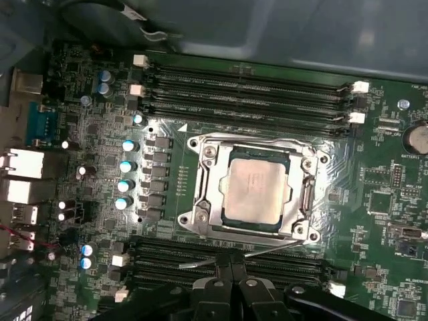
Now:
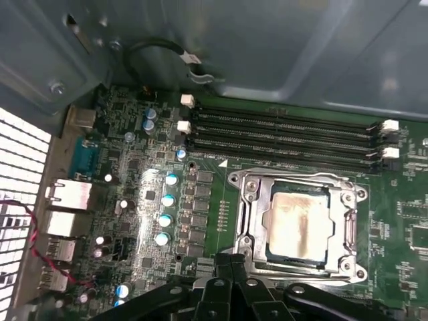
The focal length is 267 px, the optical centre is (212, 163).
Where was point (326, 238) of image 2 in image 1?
[282, 203]
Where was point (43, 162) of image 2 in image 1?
out of view
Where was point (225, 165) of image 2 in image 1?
[184, 129]
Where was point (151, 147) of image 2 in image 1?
[109, 111]
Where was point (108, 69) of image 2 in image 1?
[45, 30]
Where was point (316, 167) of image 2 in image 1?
[280, 131]
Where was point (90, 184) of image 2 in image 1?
[42, 154]
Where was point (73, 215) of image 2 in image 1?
[29, 184]
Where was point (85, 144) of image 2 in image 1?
[41, 109]
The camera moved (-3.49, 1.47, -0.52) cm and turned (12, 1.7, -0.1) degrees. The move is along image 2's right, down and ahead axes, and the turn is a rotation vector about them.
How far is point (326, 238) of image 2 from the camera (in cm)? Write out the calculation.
Match in image 1: (282, 203)
Lens distortion: small
Corrected for the turn = (282, 203) rotated by (-12, -1.7, 0.1) degrees = (277, 263)
Disparity in x = 277 - 326 = -49 px
Pixels from centre = 277 - 212 = 65 px
Depth = (focal length * move right - pixels from centre * move ahead) / disparity = (267 * (-3.49) - 65 * (-0.52)) / (-49) = (-931.83 - (-33.8)) / (-49) = -898.03 / (-49) = 18.3 cm
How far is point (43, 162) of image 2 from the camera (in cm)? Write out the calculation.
Match in image 1: out of view, so can't triangulate
Estimated depth ≈ 15.7 cm
